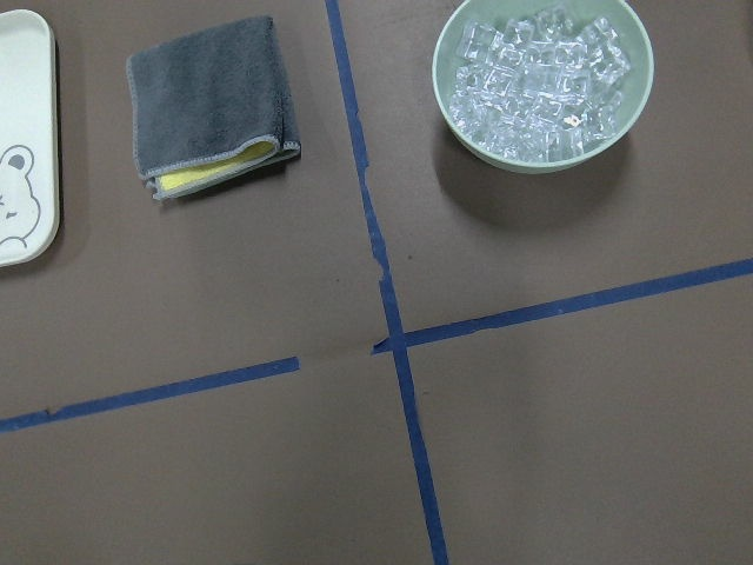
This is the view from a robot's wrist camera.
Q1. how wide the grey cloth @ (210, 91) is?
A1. around 124mm

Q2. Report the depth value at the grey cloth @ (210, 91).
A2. around 417mm

